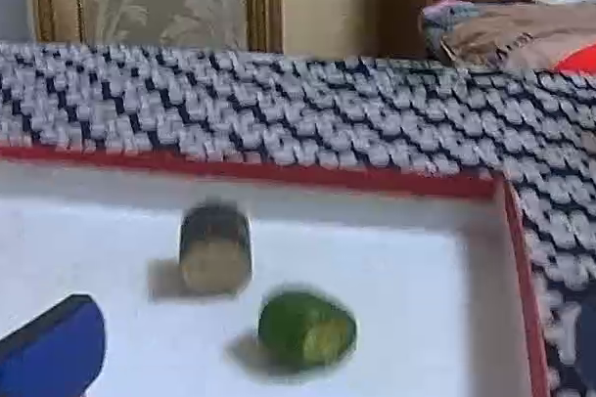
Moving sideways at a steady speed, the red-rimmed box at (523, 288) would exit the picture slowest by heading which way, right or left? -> left
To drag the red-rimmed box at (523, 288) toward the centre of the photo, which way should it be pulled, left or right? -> left
